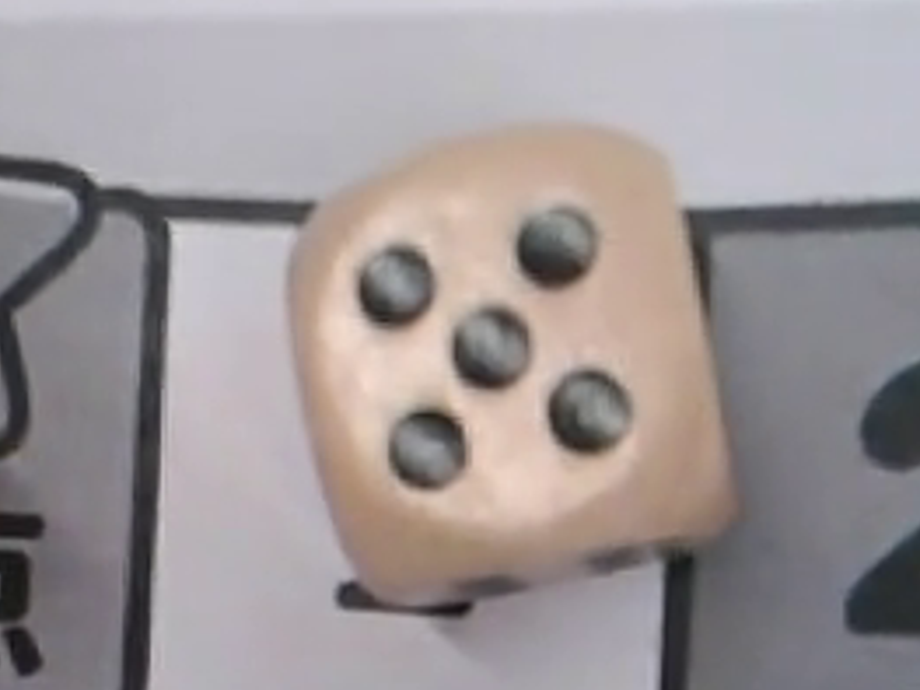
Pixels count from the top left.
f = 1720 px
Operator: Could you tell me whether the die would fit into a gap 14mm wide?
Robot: no
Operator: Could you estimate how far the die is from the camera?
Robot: approx. 119mm
